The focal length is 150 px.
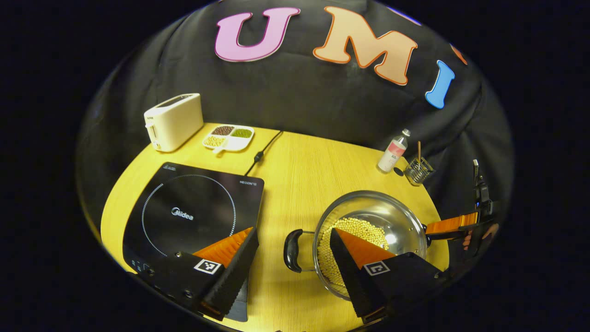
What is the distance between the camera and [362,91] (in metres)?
0.40

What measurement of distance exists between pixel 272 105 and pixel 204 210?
1.422 feet

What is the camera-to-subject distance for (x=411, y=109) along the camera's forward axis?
416mm

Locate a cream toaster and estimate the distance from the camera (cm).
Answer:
(174, 120), 30.6 cm

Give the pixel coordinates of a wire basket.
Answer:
[418, 170]

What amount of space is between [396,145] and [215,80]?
0.69m

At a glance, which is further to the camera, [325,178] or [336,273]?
[325,178]

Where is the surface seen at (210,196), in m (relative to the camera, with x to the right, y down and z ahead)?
(-0.157, 0.057, 0.238)

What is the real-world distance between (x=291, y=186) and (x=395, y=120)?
517 millimetres

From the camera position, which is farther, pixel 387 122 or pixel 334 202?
pixel 387 122

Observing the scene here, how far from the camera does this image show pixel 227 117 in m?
0.51

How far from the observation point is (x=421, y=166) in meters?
0.43

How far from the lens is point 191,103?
14.15 inches

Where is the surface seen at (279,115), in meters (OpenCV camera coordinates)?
(-0.058, -0.221, 0.506)

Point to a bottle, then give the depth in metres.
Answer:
(392, 154), 0.421 metres

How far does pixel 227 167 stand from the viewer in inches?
14.35

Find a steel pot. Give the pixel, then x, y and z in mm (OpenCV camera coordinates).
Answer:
(385, 214), at (212, 121, 286)

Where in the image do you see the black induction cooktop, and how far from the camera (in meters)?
[184, 207], 0.204 meters

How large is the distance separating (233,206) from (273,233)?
0.10m

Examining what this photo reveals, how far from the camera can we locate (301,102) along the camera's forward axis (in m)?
0.46

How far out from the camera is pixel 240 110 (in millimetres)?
488

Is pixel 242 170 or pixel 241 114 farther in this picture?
pixel 241 114
